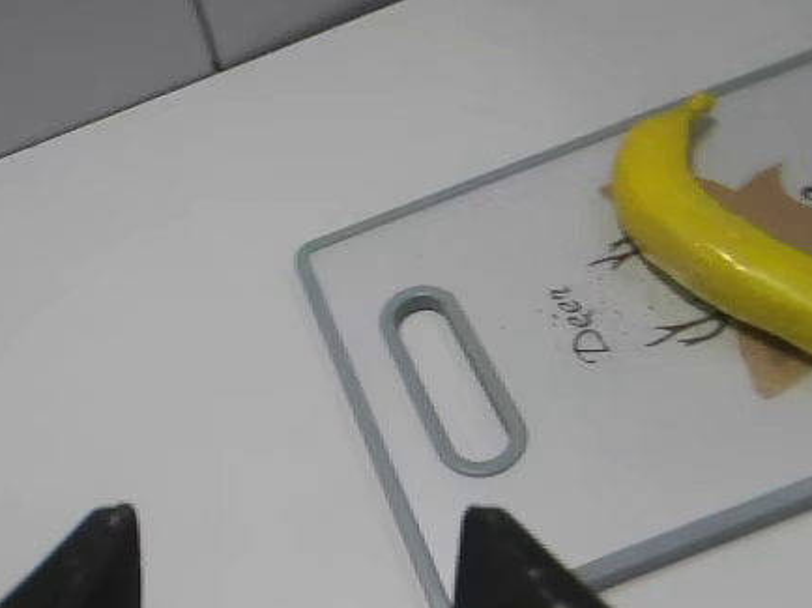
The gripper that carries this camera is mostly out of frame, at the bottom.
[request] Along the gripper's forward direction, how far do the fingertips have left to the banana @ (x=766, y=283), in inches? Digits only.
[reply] 10.2
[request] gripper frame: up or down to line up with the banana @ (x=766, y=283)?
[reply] down
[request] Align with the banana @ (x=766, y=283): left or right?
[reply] right
